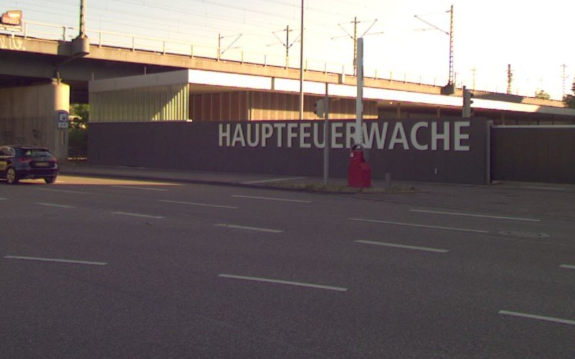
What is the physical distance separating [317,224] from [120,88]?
2487cm

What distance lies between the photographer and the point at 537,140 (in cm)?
2329

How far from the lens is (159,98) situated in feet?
110

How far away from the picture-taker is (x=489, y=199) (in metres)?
19.7

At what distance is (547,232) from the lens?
12.7m

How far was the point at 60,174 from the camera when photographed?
22.7 m

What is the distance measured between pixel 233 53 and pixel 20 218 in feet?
116

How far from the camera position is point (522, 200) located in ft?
63.4

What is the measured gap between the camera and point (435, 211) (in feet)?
55.7

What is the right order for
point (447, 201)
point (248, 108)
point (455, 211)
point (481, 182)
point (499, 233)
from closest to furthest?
point (499, 233), point (455, 211), point (447, 201), point (481, 182), point (248, 108)

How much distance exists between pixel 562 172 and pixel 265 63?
29.8 meters

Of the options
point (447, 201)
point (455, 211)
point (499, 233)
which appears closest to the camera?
point (499, 233)

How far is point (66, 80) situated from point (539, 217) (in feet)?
103

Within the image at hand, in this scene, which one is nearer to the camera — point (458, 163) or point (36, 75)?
point (458, 163)

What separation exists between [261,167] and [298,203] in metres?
10.9

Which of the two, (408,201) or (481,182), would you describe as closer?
(408,201)

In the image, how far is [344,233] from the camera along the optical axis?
1179 cm

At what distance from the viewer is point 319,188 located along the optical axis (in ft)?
75.7

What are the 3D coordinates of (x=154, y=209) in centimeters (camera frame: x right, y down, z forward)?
(-321, 70, 1563)

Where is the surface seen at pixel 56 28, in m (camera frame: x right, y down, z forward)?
(-13.53, -8.53, 36.74)

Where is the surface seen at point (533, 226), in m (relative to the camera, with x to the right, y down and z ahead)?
(4.97, 0.89, 13.96)

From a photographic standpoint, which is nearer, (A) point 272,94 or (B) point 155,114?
(B) point 155,114

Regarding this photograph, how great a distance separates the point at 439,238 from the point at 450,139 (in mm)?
13711
